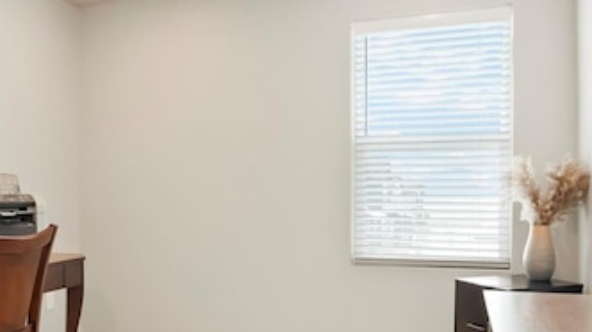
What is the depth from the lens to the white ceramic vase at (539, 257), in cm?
276.8
